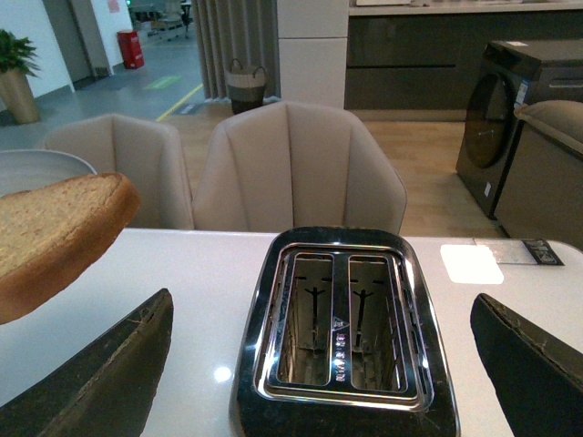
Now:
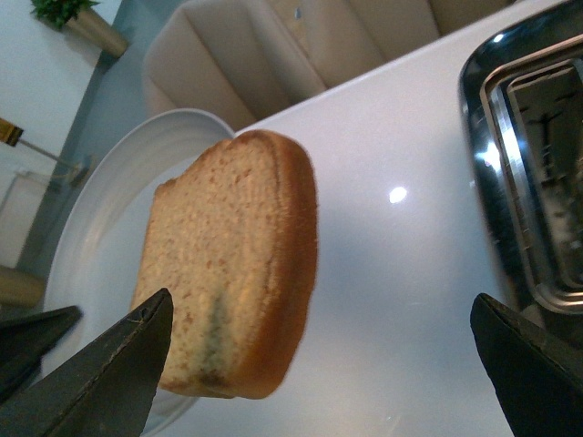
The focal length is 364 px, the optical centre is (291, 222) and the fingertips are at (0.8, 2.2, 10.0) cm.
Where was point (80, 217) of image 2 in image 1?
out of view
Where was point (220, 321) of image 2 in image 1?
[11, 257]
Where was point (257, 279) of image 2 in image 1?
[60, 234]
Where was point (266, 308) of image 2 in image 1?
[56, 247]
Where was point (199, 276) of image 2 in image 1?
[9, 239]
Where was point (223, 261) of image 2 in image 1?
[39, 230]
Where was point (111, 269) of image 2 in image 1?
out of view
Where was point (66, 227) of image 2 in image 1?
out of view
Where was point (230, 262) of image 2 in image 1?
[45, 230]
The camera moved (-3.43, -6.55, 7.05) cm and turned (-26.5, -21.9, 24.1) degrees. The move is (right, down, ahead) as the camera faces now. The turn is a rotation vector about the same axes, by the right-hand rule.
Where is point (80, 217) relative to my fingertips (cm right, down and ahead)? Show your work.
Same point in image 1: out of view, so can't triangulate
Depth ≈ 29.3 cm
Right of the camera = (x - centre x) * depth / focal length = (80 - 291) * 29.3 / 364 = -17.0 cm
Down from the camera = (y - centre y) * depth / focal length = (217 - 222) * 29.3 / 364 = -0.4 cm
Offset = (right, down, depth) - fingertips = (-17.0, -0.4, 29.3) - (0.8, 2.2, 10.0) = (-17.8, -2.6, 19.3) cm
Is that point where the fingertips would close? no
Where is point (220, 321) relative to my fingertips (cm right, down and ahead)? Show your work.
Same point in image 1: (11, 257)
Lens distortion: small
With the camera's turn undone = (11, 257) rotated by (26.5, 21.9, -24.1) degrees = (185, 164)
Parallax in y = 164 - 321 = -157 px
Pixels from centre = 164 - 222 = -58 px
Depth = (focal length * move down - pixels from centre * move ahead) / parallax = (364 * (-6.55) - (-58) * 7.05) / (-157) = (-2384.2 - (-408.9)) / (-157) = -1975.3 / (-157) = 12.6 cm
Right of the camera = (x - centre x) * depth / focal length = (220 - 291) * 12.6 / 364 = -2.5 cm
Down from the camera = (y - centre y) * depth / focal length = (321 - 222) * 12.6 / 364 = 3.4 cm
Offset = (right, down, depth) - fingertips = (-2.5, 3.4, 12.6) - (0.8, 2.2, 10.0) = (-3.3, 1.2, 2.6) cm
Is that point where the fingertips would close? no
